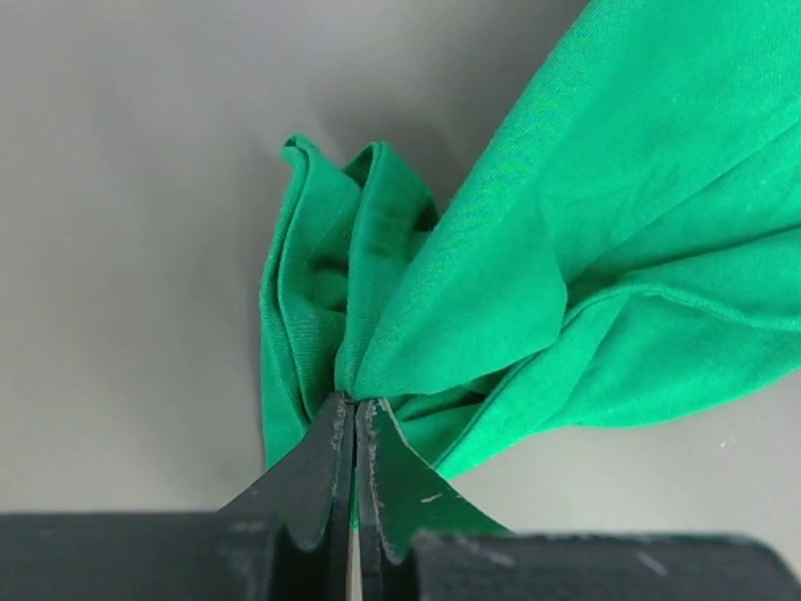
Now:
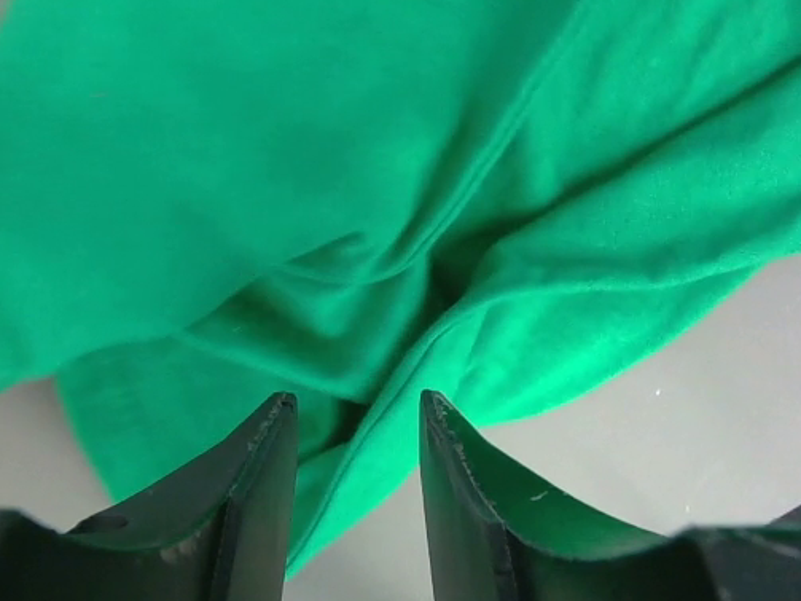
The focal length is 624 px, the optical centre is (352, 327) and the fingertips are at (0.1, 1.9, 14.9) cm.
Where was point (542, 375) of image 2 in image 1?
[645, 392]
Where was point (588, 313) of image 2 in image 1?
[690, 353]
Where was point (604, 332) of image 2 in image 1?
[699, 372]
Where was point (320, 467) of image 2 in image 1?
[453, 417]
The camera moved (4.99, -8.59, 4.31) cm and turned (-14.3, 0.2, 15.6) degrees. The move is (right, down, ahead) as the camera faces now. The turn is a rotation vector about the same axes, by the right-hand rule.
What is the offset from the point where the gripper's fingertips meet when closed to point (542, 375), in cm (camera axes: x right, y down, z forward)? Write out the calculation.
In image 1: (645, 392)
Lens distortion: small
Corrected for the turn = (645, 392) rotated by (14.3, -0.2, -15.6) degrees = (634, 154)
Shift in y = 154 - 375 = -221 px
Pixels from centre = 154 - 327 = -173 px
Depth = (focal length × move down - pixels from centre × move ahead) / shift = (624 × (-8.59) - (-173) × 4.31) / (-221) = (-5360.16 - (-745.63)) / (-221) = -4614.53 / (-221) = 20.9 cm
Right of the camera = (x - centre x) × depth / focal length = (542 - 352) × 20.9 / 624 = 6.4 cm
Down from the camera = (y - centre y) × depth / focal length = (375 - 327) × 20.9 / 624 = 1.6 cm
From the fingertips = (right, down, depth) - fingertips = (6.4, 1.6, 20.9) - (0.1, 1.9, 14.9) = (6.3, -0.3, 6.0) cm
Between the fingers? no
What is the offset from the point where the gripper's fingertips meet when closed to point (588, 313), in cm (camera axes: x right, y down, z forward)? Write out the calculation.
In image 1: (690, 353)
Lens distortion: small
Corrected for the turn = (690, 353) rotated by (14.3, -0.2, -15.6) degrees = (673, 101)
Shift in y = 101 - 313 = -212 px
Pixels from centre = 101 - 327 = -226 px
Depth = (focal length × move down - pixels from centre × move ahead) / shift = (624 × (-8.59) - (-226) × 4.31) / (-212) = (-5360.16 - (-974.06)) / (-212) = -4386.1 / (-212) = 20.7 cm
Right of the camera = (x - centre x) × depth / focal length = (588 - 352) × 20.7 / 624 = 7.8 cm
Down from the camera = (y - centre y) × depth / focal length = (313 - 327) × 20.7 / 624 = -0.5 cm
From the fingertips = (right, down, depth) - fingertips = (7.8, -0.5, 20.7) - (0.1, 1.9, 14.9) = (7.7, -2.4, 5.8) cm
Between the fingers? no
